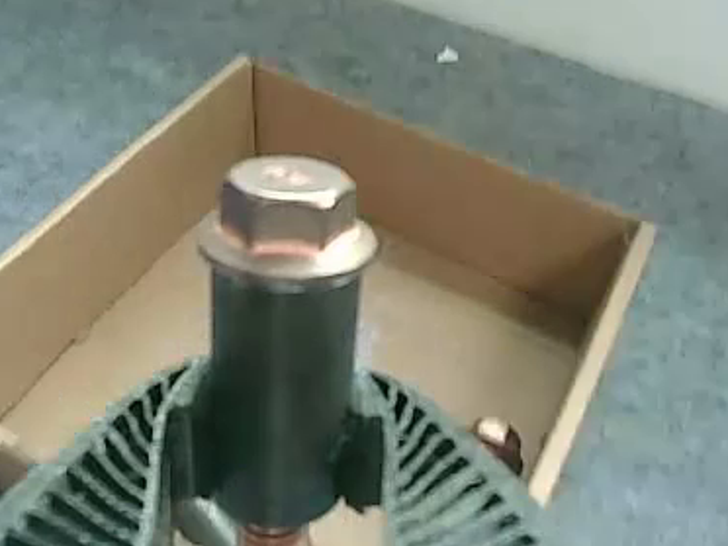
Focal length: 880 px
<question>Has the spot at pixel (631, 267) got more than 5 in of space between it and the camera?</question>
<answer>Yep</answer>
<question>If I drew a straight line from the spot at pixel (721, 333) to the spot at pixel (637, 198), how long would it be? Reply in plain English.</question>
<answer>A straight line from the spot at pixel (721, 333) to the spot at pixel (637, 198) would be 2.7 in long.</answer>
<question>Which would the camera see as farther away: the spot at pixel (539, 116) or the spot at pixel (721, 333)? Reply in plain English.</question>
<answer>Of the spot at pixel (539, 116) and the spot at pixel (721, 333), the more distant from the viewpoint is the spot at pixel (539, 116).</answer>
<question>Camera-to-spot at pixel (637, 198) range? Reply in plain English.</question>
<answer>Seen from the camera, the spot at pixel (637, 198) lies at a depth of 14.0 in.</answer>
